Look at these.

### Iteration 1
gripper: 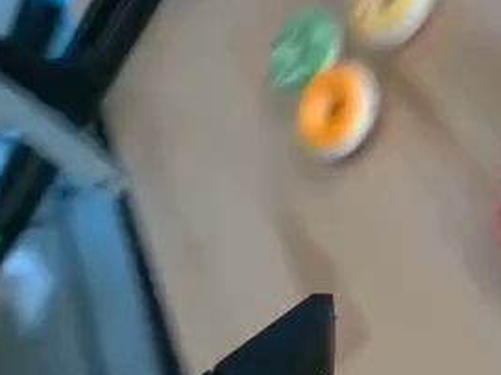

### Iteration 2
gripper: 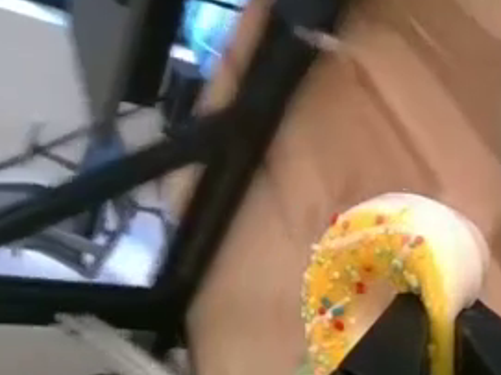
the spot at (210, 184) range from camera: 20.8 inches
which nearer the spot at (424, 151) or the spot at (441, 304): The spot at (441, 304)
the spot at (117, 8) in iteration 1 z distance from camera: 21.2 inches
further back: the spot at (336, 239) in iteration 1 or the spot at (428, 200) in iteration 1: The spot at (336, 239) in iteration 1
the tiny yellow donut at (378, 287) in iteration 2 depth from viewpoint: 4.2 inches
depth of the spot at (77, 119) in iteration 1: 22.4 inches
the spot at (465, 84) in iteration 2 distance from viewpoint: 11.2 inches
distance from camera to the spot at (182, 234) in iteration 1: 16.8 inches
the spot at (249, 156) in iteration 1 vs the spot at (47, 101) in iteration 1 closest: The spot at (249, 156) in iteration 1
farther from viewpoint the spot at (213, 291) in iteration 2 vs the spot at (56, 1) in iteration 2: The spot at (56, 1) in iteration 2
